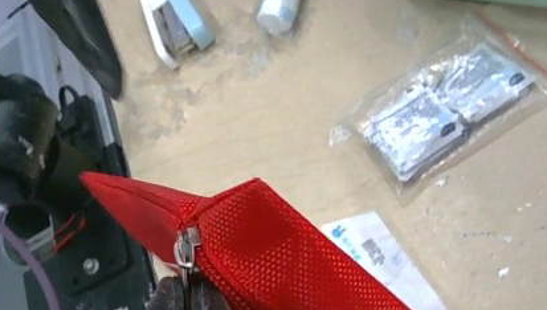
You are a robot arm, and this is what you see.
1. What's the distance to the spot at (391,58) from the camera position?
I'd say 45.9 cm.
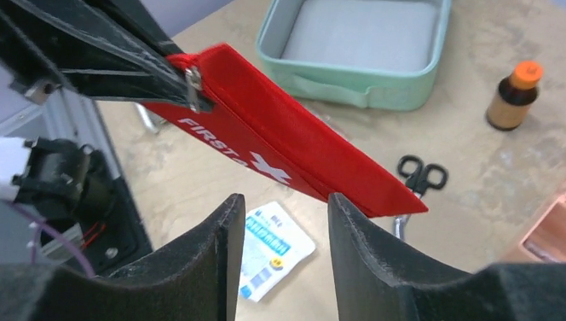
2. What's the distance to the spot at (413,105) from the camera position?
I'd say 51.1 cm.
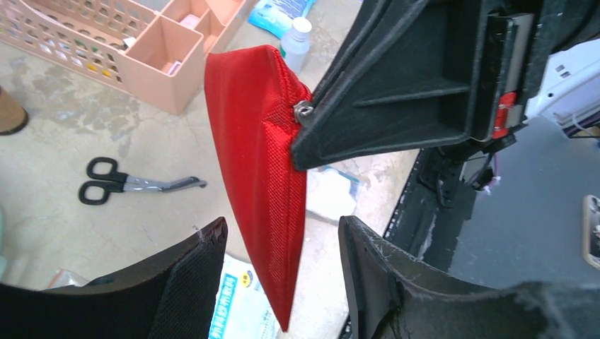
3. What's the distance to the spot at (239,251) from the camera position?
I'd say 39.3 cm.
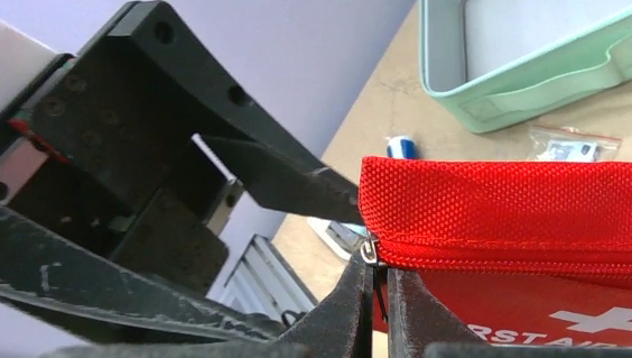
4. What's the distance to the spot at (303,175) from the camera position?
I'd say 19.3 cm.
